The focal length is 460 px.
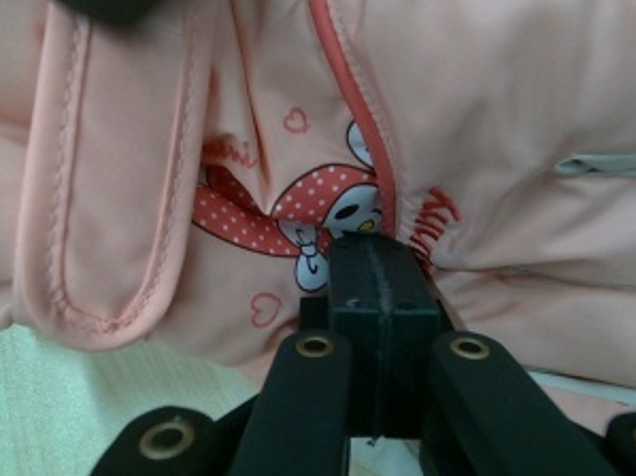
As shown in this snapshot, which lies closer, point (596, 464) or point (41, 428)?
point (596, 464)

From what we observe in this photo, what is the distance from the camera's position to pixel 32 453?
0.12 m

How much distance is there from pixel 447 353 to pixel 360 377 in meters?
0.02

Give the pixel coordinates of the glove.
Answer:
(530, 92)

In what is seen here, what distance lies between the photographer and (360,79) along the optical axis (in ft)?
0.24

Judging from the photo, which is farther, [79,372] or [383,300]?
[79,372]

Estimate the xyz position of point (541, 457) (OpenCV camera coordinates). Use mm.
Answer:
(23, 22, 47)

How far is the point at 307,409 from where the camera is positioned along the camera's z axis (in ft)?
0.18

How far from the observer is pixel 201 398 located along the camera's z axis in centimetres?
12.4

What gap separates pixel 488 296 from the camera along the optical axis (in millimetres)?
99

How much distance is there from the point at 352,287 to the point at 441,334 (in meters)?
0.02

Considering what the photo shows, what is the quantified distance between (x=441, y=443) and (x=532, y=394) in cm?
1.8

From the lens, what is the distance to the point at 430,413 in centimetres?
7.2

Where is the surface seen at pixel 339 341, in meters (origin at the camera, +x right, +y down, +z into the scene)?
(0.003, 0.015, 0.068)

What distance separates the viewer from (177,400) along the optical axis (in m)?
0.12

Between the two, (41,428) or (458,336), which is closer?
(458,336)

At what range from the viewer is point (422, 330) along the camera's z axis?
2.82 inches

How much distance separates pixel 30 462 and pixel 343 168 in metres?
0.11
